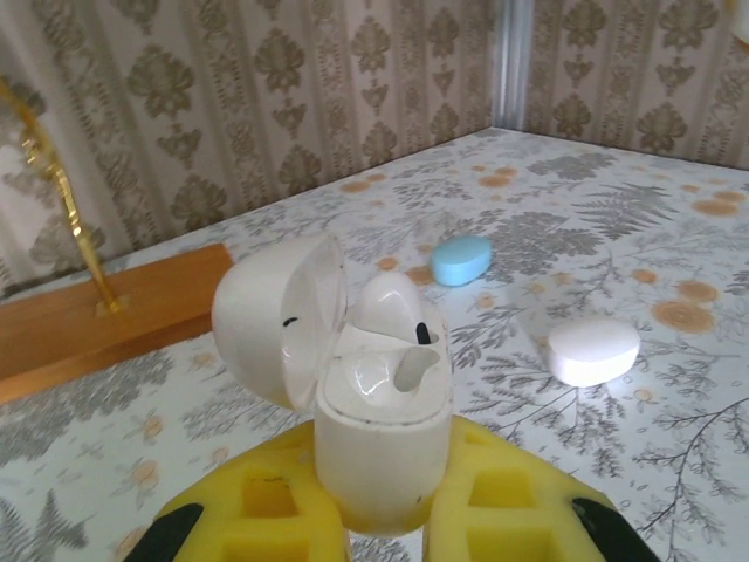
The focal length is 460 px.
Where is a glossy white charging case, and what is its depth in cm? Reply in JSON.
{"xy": [593, 350], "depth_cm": 27.5}
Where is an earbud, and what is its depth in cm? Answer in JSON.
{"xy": [389, 309], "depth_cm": 8.3}
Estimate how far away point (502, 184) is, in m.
0.579
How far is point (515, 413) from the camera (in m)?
0.270
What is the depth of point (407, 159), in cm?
69.3
